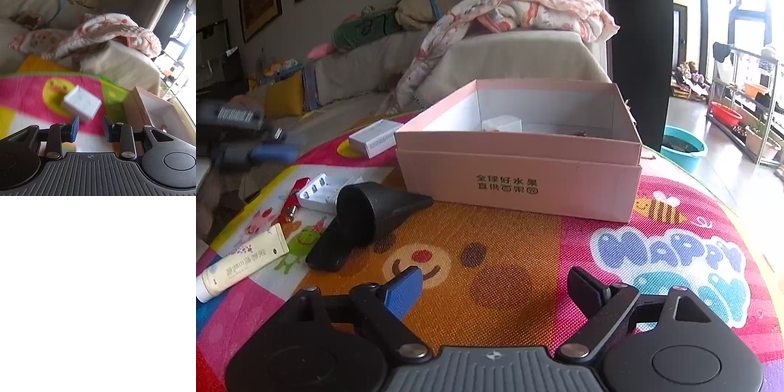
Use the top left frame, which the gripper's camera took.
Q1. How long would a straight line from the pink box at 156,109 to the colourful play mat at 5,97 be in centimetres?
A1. About 43.8 cm

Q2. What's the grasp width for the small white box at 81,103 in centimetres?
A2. About 7.3 cm

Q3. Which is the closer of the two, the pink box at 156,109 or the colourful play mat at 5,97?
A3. The colourful play mat

